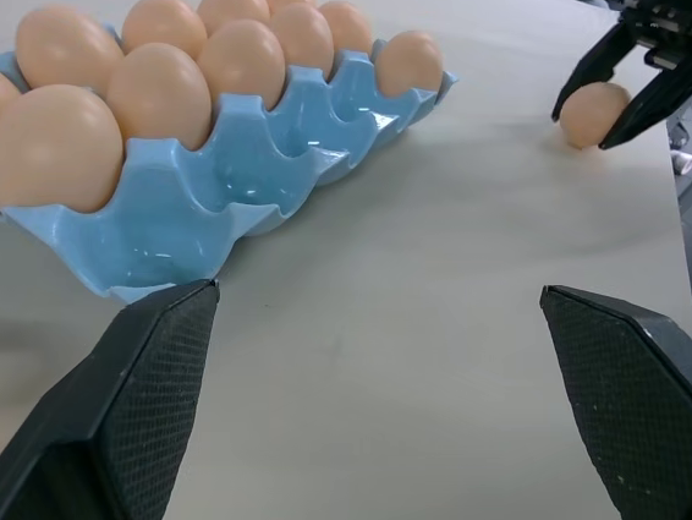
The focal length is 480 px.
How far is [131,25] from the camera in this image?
0.198 m

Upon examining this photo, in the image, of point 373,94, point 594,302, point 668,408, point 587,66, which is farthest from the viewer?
point 587,66

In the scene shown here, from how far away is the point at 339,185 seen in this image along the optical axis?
0.223 metres

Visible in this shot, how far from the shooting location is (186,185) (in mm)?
162

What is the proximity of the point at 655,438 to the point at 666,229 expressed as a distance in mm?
229

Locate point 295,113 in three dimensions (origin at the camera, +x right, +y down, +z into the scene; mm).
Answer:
(-22, -64, 210)

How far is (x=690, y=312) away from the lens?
0.208 metres

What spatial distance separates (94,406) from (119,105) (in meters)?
0.138

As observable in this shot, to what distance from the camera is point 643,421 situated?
0.225 feet

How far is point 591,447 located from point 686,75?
0.841ft

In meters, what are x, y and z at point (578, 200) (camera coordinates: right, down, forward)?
(0.123, -0.032, 0.254)

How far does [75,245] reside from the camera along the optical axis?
0.140 metres

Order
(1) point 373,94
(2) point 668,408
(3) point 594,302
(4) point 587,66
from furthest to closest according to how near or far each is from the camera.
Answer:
(4) point 587,66 > (1) point 373,94 > (3) point 594,302 > (2) point 668,408

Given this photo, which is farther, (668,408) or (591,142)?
(591,142)

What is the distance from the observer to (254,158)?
0.187 meters

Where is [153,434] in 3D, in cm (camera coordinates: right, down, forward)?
(-2.8, 2.5, 6.8)

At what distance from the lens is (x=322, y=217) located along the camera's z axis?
0.673 feet

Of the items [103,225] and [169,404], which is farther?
[103,225]

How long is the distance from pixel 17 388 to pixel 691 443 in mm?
156

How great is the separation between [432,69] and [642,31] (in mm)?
141

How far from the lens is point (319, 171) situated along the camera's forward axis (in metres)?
0.174

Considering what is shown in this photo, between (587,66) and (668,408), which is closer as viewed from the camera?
(668,408)
